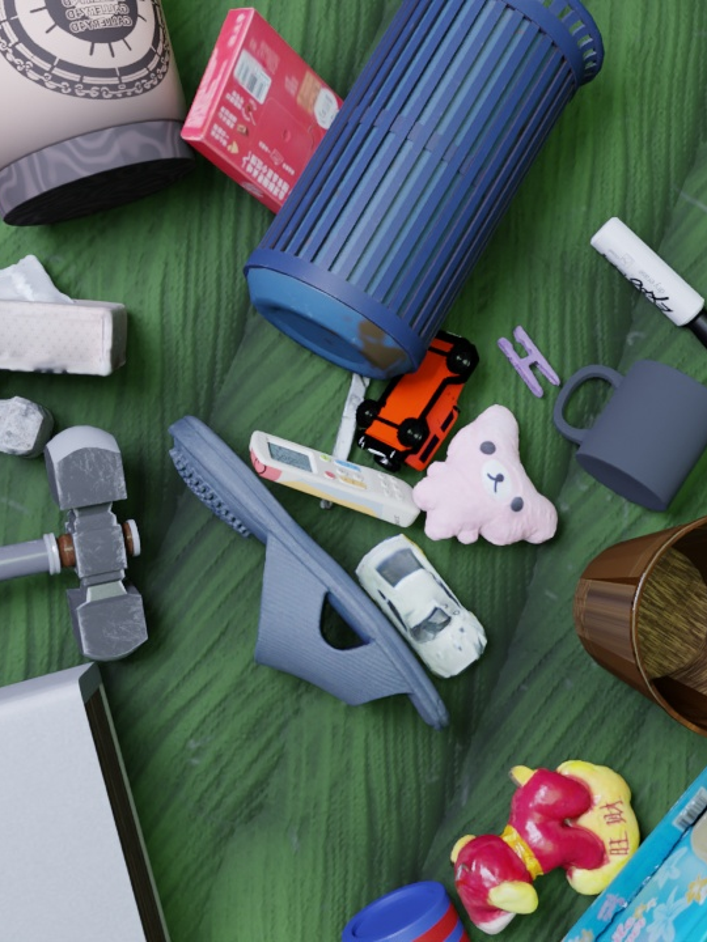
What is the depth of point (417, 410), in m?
0.785
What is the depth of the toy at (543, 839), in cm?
80.0
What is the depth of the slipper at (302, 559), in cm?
77.2
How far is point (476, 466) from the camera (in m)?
0.781
